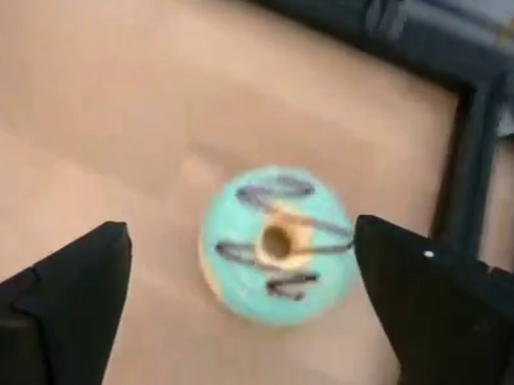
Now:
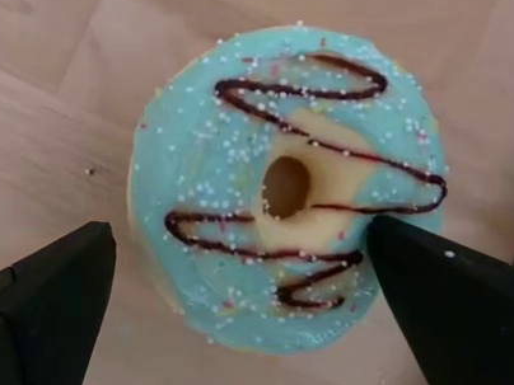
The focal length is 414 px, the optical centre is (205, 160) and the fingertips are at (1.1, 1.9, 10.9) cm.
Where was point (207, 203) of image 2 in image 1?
[233, 240]
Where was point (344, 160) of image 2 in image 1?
[300, 225]
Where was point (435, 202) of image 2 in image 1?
[350, 243]
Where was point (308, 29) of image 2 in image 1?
[277, 167]
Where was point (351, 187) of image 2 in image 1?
[307, 239]
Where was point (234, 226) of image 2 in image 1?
[245, 250]
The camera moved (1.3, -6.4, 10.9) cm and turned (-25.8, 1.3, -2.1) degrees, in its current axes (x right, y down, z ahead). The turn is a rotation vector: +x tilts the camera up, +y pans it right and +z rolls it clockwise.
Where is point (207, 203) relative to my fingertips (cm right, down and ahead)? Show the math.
Match in image 1: (233, 240)
Lens distortion: small
Without the rotation = (233, 240) rotated by (25.8, -1.3, 2.1) degrees = (224, 51)
Parallax in y = 51 − 203 = -152 px
Pixels from centre = 51 − 160 = -109 px
Depth = (focal length × move down − pixels from centre × move ahead) ÷ parallax = (414 × (-6.4) − (-109) × 10.9) ÷ (-152) = (-2649.6 − (-1188.1)) ÷ (-152) = -1461.5 ÷ (-152) = 9.6 cm
Right of the camera = (x − centre x) × depth ÷ focal length = (207 − 205) × 9.6 ÷ 414 = 0.0 cm
Down from the camera = (y − centre y) × depth ÷ focal length = (203 − 160) × 9.6 ÷ 414 = 1.0 cm
From the fingertips = (right, down, depth) − fingertips = (0.0, 1.0, 9.6) − (1.1, 1.9, 10.9) = (-1.1, -0.9, -1.3) cm
Between the fingers? maybe
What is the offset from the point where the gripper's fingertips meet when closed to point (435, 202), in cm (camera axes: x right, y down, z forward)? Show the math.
Match in image 1: (350, 243)
Lens distortion: small
Without the rotation = (350, 243) rotated by (25.8, -1.3, 2.1) degrees = (341, 59)
Parallax in y = 59 − 202 = -143 px
Pixels from centre = 59 − 160 = -101 px
Depth = (focal length × move down − pixels from centre × move ahead) ÷ parallax = (414 × (-6.4) − (-101) × 10.9) ÷ (-143) = (-2649.6 − (-1100.9)) ÷ (-143) = -1548.7 ÷ (-143) = 10.8 cm
Right of the camera = (x − centre x) × depth ÷ focal length = (435 − 205) × 10.8 ÷ 414 = 6.0 cm
Down from the camera = (y − centre y) × depth ÷ focal length = (202 − 160) × 10.8 ÷ 414 = 1.1 cm
From the fingertips = (right, down, depth) − fingertips = (6.0, 1.1, 10.8) − (1.1, 1.9, 10.9) = (4.9, -0.8, -0.1) cm
Between the fingers? no
